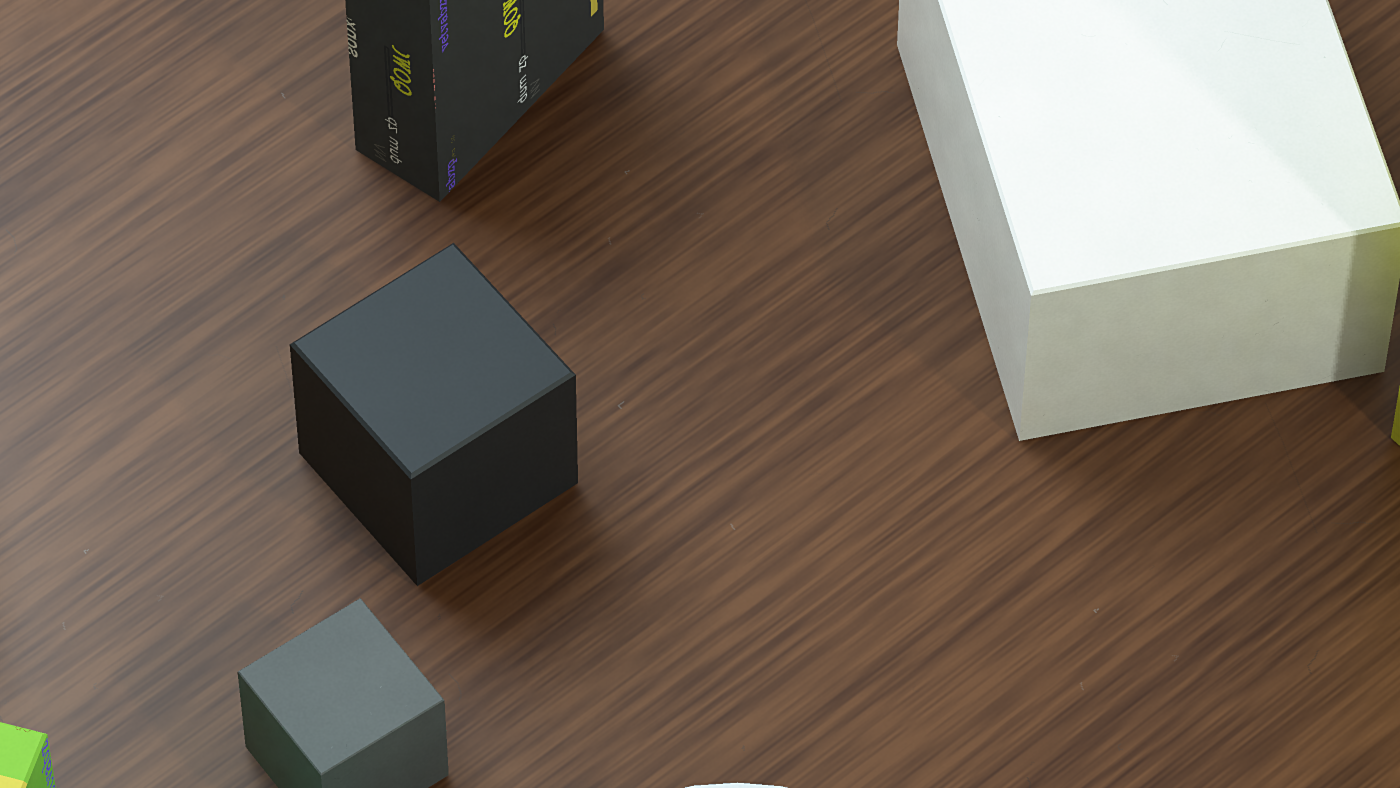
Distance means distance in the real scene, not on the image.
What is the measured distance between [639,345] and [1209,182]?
14.7 centimetres

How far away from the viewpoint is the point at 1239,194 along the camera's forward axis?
148.2 cm

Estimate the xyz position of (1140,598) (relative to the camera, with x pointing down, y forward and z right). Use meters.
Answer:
(0.048, 1.493, 0.103)

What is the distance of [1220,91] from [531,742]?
22.3 centimetres

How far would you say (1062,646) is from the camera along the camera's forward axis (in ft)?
4.872

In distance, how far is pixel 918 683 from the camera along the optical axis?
1479 mm

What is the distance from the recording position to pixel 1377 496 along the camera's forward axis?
1.509 m

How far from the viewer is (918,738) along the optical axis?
1471 mm

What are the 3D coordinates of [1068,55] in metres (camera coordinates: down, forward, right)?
(-0.080, 1.504, 0.087)

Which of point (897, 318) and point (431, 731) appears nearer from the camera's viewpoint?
point (431, 731)

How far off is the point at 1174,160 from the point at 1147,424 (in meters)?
0.070

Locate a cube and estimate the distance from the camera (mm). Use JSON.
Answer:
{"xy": [344, 709], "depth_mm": 1435}

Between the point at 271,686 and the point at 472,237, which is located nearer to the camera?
the point at 271,686

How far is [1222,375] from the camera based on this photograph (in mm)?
1513

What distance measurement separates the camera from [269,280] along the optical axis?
1.543 meters

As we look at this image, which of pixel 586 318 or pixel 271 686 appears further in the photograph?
pixel 586 318

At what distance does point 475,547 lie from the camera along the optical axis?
4.914ft
